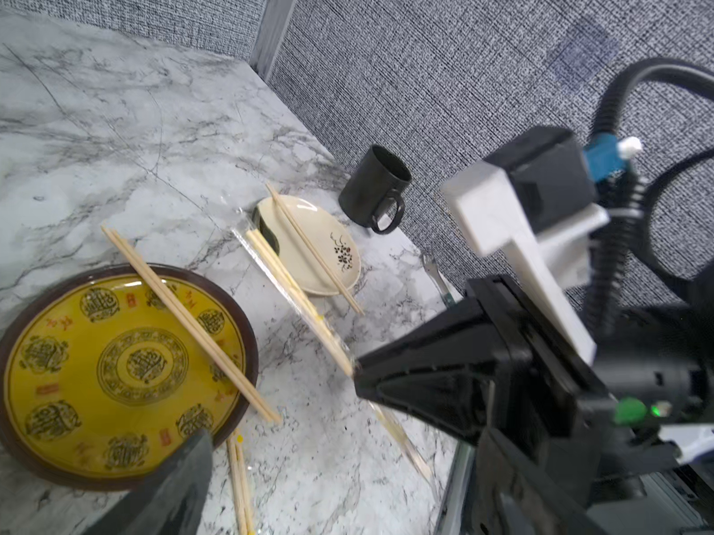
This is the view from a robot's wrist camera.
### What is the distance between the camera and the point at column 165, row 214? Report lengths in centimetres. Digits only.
28.3

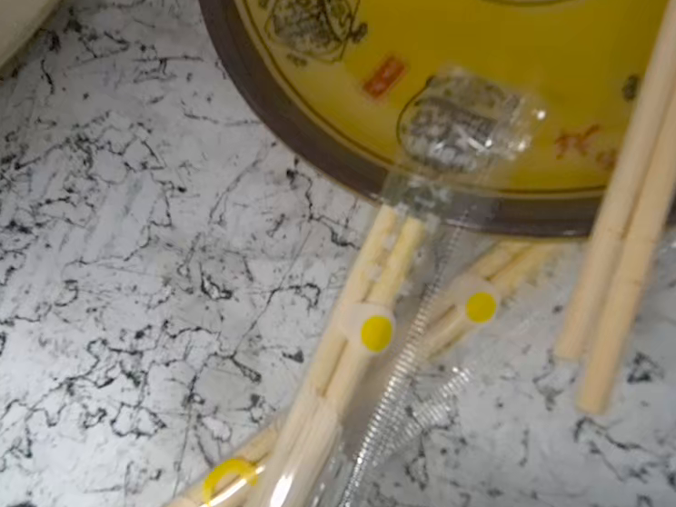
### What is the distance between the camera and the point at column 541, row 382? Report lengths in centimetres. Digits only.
11.8

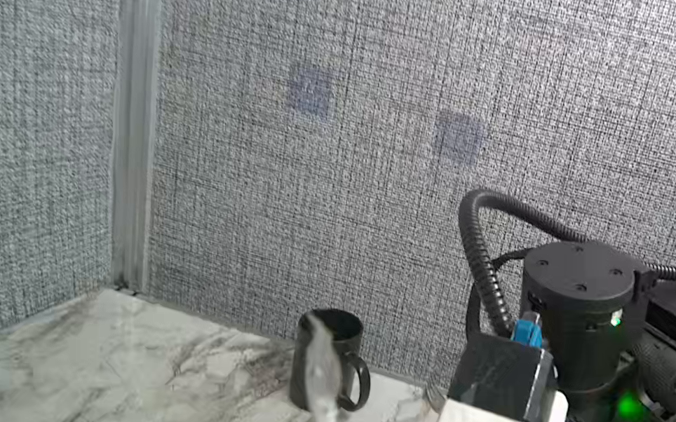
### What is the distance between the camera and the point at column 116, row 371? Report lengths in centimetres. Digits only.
65.7

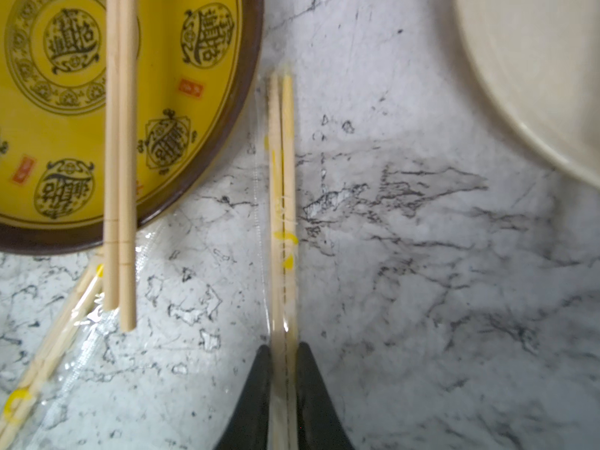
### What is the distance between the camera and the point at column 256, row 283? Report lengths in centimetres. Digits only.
10.0

